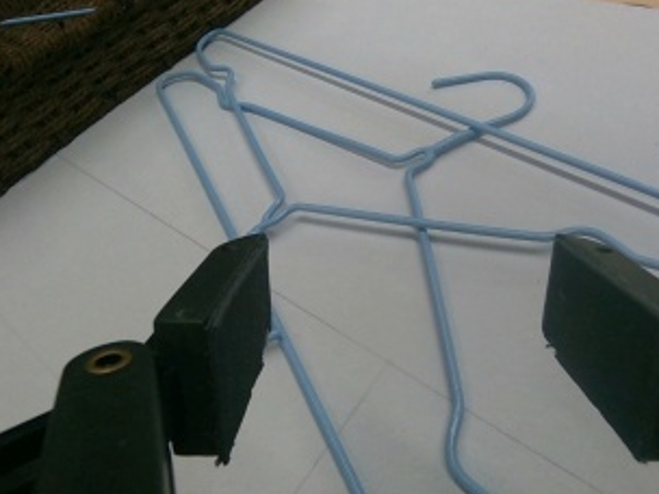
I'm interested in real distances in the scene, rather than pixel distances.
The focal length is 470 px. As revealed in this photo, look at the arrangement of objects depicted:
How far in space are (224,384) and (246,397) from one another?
0.038 ft

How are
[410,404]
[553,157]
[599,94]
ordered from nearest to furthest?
[410,404], [553,157], [599,94]

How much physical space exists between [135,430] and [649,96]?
0.298 metres

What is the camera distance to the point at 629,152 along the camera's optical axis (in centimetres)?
22.9

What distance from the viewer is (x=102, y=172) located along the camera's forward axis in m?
0.320

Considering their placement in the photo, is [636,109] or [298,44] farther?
[298,44]

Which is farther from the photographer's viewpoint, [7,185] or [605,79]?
[7,185]

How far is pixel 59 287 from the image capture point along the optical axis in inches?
10.54

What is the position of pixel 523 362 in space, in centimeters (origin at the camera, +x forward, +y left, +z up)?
(18.2, -7.7, -4.6)

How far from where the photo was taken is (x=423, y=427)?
0.178 m

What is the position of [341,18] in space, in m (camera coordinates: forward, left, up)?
(0.371, -0.010, 0.181)

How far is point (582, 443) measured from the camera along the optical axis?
160 mm

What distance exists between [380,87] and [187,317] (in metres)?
0.264

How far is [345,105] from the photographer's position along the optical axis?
0.306m

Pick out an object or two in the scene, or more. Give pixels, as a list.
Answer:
- crossed hangers (417, 202)

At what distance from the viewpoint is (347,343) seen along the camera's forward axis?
0.676 feet

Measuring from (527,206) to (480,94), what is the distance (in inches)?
3.70

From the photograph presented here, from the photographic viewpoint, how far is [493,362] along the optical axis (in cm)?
18.5
